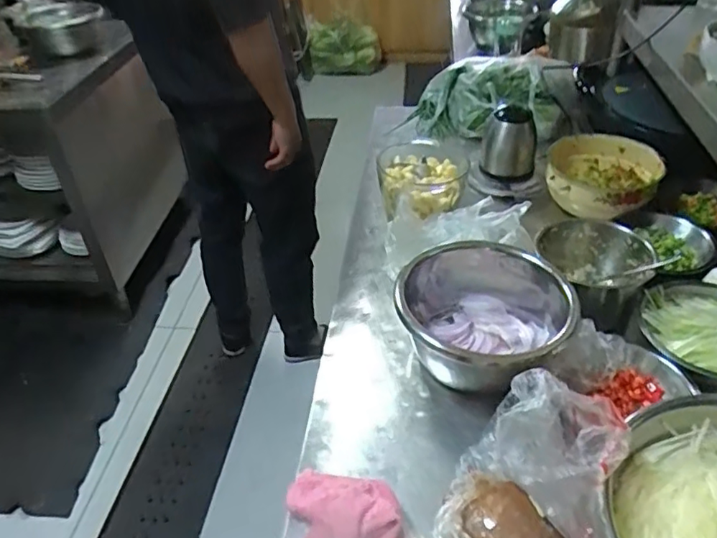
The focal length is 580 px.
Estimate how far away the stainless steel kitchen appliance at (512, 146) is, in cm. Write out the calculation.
Endpoints: (508, 104), (508, 180)
Actual size: about 14.4 cm
Size in the image = 180 - 104 = 76 px
Depth = focal length * actual size / size in the image = 580 * 14.4 / 76 = 109.9 cm
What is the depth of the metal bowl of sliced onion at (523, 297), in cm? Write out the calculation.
Endpoints: (394, 308), (580, 308)
Actual size: about 23.4 cm
Size in the image = 580 - 394 = 186 px
Depth = focal length * actual size / size in the image = 580 * 23.4 / 186 = 73.0 cm
